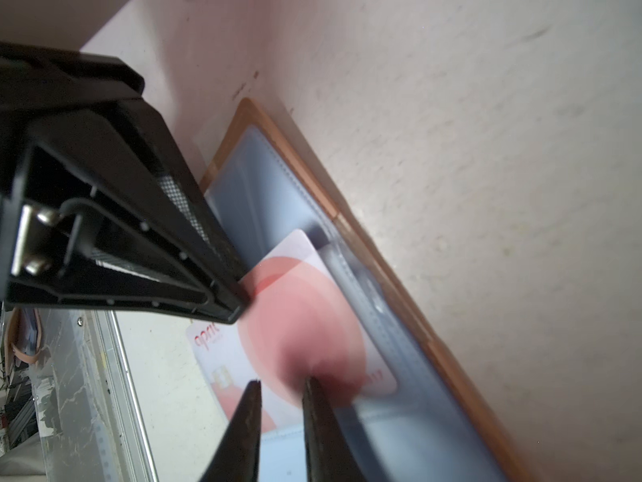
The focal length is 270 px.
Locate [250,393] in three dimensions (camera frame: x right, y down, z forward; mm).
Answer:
(-22, 44, 82)

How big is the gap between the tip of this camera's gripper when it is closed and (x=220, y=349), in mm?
36

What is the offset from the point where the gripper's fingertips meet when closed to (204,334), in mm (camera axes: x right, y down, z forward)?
(-39, -10, 23)

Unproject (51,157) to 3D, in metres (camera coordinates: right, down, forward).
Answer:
(-0.070, -0.020, 0.061)

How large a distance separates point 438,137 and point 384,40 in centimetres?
3.1

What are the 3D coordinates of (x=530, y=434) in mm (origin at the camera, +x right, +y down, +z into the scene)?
(49, 43, 72)

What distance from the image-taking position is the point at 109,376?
0.755ft

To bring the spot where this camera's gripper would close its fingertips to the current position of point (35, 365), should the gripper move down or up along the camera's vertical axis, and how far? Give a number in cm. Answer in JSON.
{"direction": "down", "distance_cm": 17.2}

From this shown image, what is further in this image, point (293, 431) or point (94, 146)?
point (293, 431)

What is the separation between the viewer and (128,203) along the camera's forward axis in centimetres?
7.0

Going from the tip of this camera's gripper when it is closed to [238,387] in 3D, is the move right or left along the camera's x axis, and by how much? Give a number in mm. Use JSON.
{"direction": "left", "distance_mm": 21}

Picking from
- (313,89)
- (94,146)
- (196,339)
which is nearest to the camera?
(94,146)

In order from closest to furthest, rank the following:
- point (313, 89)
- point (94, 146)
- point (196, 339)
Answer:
point (94, 146) < point (313, 89) < point (196, 339)

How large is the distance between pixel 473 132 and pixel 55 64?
127mm

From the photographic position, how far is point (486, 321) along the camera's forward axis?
0.07 metres

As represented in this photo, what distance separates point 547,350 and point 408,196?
0.04m

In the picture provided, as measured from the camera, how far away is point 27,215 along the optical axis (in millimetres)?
63

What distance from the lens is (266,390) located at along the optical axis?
0.10 m

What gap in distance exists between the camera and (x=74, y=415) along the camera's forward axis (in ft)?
1.00

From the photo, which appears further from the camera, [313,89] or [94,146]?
[313,89]

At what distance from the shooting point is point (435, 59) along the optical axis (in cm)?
7.3

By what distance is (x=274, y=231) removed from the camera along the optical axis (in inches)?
3.97

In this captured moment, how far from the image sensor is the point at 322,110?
0.09 m

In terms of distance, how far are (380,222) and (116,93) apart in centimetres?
10.0

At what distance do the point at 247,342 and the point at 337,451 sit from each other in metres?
0.05

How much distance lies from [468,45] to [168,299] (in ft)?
0.38

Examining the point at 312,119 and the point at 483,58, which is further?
the point at 312,119
